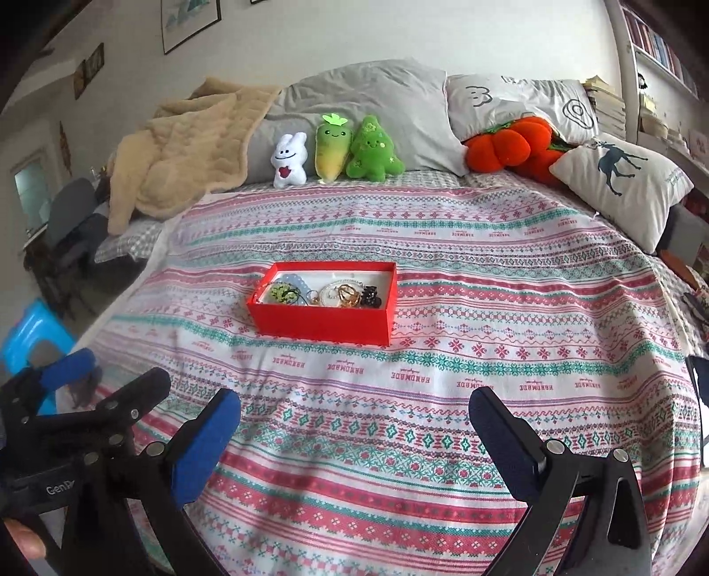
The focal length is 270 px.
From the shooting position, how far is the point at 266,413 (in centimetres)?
25.8

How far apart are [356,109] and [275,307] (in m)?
0.746

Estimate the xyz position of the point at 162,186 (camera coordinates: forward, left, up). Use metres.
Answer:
(0.801, 0.772, 0.502)

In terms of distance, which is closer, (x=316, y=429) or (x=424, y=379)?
(x=316, y=429)

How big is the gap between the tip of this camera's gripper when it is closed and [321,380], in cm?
16.9

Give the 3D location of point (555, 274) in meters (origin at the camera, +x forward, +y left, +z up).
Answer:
(0.348, -0.317, 0.060)

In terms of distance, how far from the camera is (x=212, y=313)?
384mm

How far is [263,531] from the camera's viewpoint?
160mm

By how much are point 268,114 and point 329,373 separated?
0.990 meters

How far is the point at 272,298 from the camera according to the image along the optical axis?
1.126 feet

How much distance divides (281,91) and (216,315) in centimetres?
95.4

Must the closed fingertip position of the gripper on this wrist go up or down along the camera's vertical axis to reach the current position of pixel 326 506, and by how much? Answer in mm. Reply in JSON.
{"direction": "down", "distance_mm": 118}

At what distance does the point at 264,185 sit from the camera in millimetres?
810

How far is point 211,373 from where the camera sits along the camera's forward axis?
301 mm

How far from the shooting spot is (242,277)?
44.7cm

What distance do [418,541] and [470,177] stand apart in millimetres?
900

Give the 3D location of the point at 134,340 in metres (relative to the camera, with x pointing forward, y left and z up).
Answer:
(0.364, 0.391, -0.051)

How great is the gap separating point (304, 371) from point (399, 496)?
0.173 metres

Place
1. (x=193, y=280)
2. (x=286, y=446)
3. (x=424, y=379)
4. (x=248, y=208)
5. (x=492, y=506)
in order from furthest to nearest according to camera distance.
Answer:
1. (x=248, y=208)
2. (x=193, y=280)
3. (x=424, y=379)
4. (x=286, y=446)
5. (x=492, y=506)

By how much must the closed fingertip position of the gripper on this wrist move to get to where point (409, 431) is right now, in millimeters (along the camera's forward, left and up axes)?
(102, -48, -73)

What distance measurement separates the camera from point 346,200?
21.94 inches

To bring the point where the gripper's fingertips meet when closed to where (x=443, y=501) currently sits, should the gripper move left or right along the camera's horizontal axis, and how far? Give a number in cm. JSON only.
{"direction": "right", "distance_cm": 6.9}

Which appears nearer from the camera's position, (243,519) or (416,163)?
(243,519)

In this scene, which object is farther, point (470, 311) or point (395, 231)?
point (395, 231)

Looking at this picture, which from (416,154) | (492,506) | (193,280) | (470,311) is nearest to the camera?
(492,506)

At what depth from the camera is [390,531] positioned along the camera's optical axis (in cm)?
16.5

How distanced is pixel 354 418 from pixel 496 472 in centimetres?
14.4
